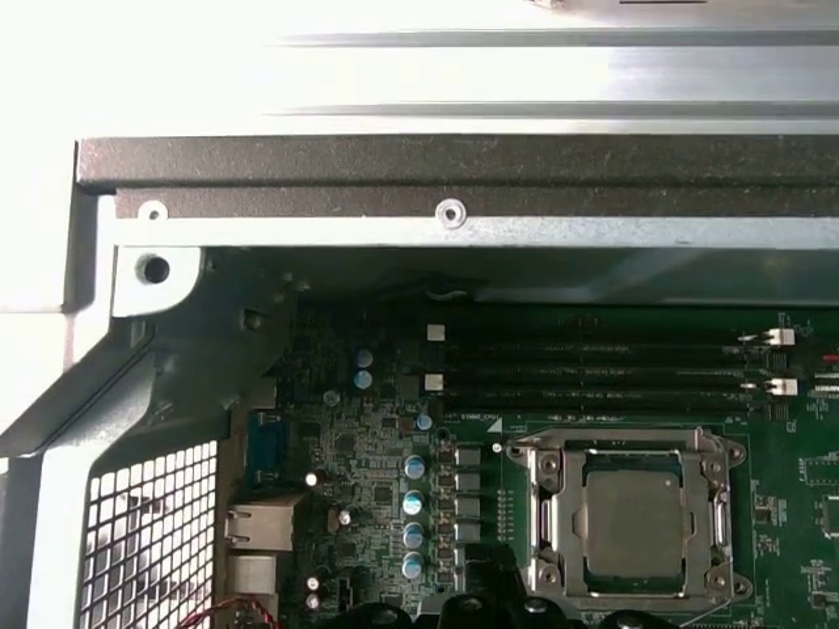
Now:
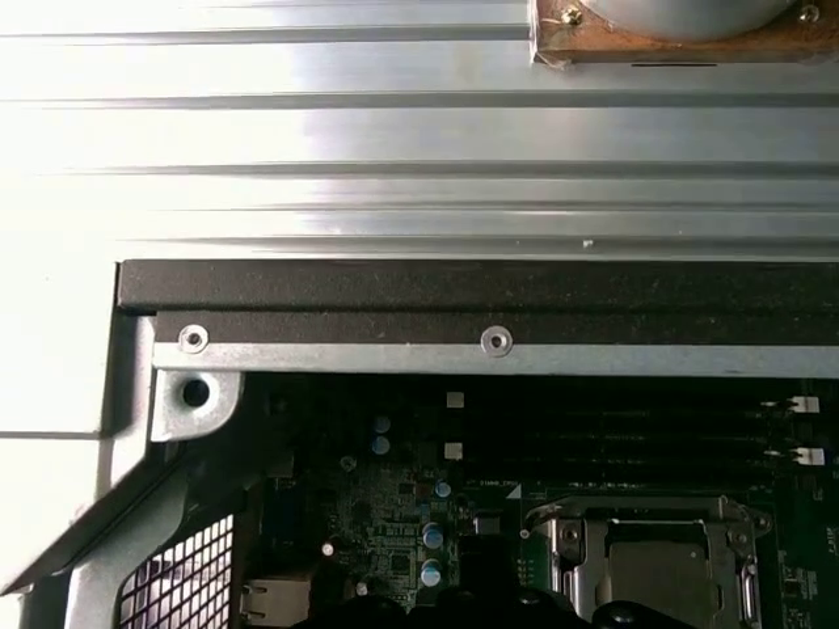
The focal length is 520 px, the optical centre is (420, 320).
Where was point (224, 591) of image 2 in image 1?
[209, 513]
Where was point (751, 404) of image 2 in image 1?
[729, 339]
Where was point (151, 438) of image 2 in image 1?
[113, 313]
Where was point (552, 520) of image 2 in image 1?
[531, 452]
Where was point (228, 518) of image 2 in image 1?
[211, 444]
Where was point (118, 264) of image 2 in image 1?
[77, 142]
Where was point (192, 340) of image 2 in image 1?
[151, 216]
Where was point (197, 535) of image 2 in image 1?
[178, 453]
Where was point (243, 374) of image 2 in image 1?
[202, 249]
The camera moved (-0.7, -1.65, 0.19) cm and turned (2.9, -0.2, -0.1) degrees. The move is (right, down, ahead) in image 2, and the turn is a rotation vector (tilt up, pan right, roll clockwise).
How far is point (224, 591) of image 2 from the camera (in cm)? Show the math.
Same point in image 1: (209, 513)
Lens distortion: small
Without the rotation = (209, 513) rotated by (-2.9, 0.2, 0.1) degrees = (206, 543)
Parallax in y = 543 − 591 = -48 px
Pixels from centre = 543 − 320 = 223 px
Depth = (focal length × move down − pixels from centre × move ahead) / parallax = (520 × (-1.65) − 223 × 0.19) / (-48) = (-858 − 42.37) / (-48) = -900.37 / (-48) = 18.8 cm
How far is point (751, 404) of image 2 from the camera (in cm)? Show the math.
Same point in image 1: (729, 339)
Lens distortion: small
Without the rotation = (729, 339) rotated by (-2.9, 0.2, 0.1) degrees = (732, 366)
Parallax in y = 366 − 404 = -38 px
Pixels from centre = 366 − 320 = 46 px
Depth = (focal length × move down − pixels from centre × move ahead) / parallax = (520 × (-1.65) − 46 × 0.19) / (-38) = (-858 − 8.74) / (-38) = -866.74 / (-38) = 22.8 cm
